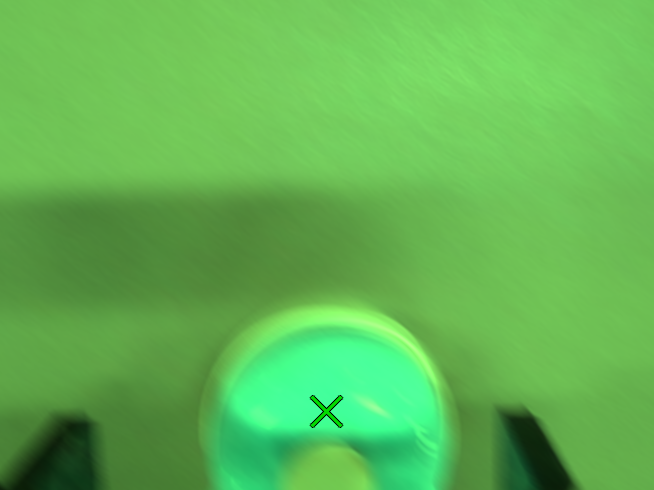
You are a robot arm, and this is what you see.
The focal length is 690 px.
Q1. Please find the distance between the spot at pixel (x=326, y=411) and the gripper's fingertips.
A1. 2.4 cm

